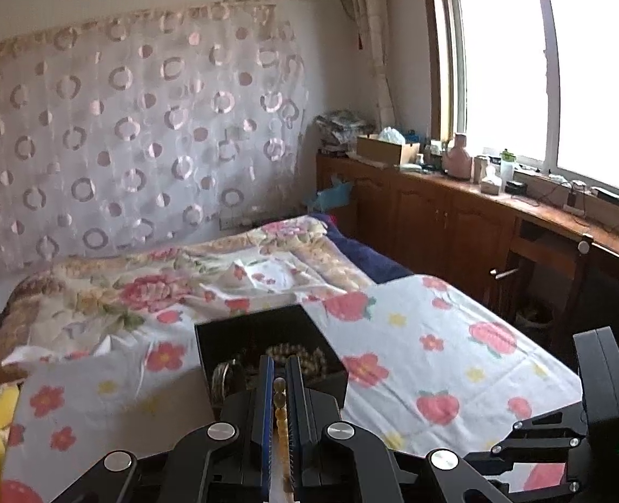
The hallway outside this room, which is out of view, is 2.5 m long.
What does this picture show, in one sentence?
A robot gripper reaches toward an open container holding beaded items on a bed in a room with a window and a long wooden counter.
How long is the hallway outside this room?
2.5 m
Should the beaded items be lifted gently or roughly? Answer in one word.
Gently
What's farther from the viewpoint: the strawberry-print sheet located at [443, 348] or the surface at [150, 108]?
the surface at [150, 108]
